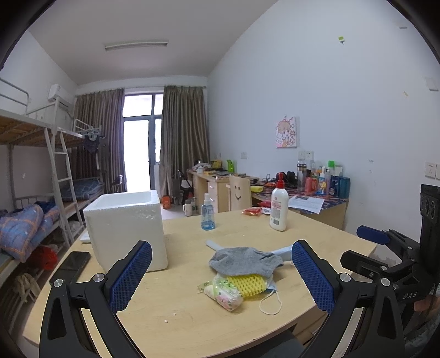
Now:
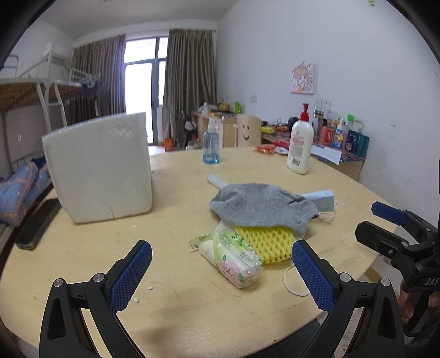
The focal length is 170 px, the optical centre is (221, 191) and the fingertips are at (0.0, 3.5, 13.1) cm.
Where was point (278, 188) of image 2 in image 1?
[254, 249]
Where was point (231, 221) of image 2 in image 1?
[224, 273]
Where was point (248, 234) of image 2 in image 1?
[235, 280]
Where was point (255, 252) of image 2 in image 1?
[237, 289]
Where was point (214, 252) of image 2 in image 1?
[213, 291]
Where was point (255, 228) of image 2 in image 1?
[239, 276]
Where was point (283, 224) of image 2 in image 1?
[255, 272]
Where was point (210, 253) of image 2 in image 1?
[211, 292]
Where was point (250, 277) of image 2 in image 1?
[235, 302]
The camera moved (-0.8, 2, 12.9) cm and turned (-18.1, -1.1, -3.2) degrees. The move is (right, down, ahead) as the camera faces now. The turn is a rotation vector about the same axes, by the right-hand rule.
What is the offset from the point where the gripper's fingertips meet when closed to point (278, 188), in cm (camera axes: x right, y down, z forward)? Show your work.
Match in image 1: (254, 249)
Lens distortion: small
With the camera's turn undone = (254, 249) rotated by (18.1, 1.1, 3.2) degrees = (254, 195)
Shift in x = 254 - 278 = -24 px
Pixels from centre = 254 - 221 = 33 px
Depth = (focal length · move right - pixels from centre · move ahead) / shift = (170 · (-0.8) - 33 · 12.9) / (-24) = (-136 - 425.7) / (-24) = -561.7 / (-24) = 23.4 cm
Right of the camera ≈ 8.3 cm
Down from the camera ≈ -0.5 cm
From the fingertips = (right, down, depth) - fingertips = (8.3, -0.5, 23.4) - (0.0, 3.5, 13.1) = (8.3, -4.0, 10.3) cm
Between the fingers? no
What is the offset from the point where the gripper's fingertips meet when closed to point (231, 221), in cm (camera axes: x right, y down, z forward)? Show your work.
Match in image 1: (224, 273)
Lens distortion: small
With the camera's turn undone = (224, 273) rotated by (18.1, 1.1, 3.2) degrees = (224, 214)
Shift in x = 224 - 231 = -7 px, too small to triangulate
Depth by eye ≈ 22.2 cm
Right of the camera = (x - centre x) · depth / focal length = (231 - 221) · 22.2 / 170 = 1.3 cm
Down from the camera = (y - centre y) · depth / focal length = (221 - 191) · 22.2 / 170 = 3.9 cm
From the fingertips = (right, down, depth) - fingertips = (1.3, 3.9, 22.2) - (0.0, 3.5, 13.1) = (1.3, 0.4, 9.1) cm
Between the fingers? no
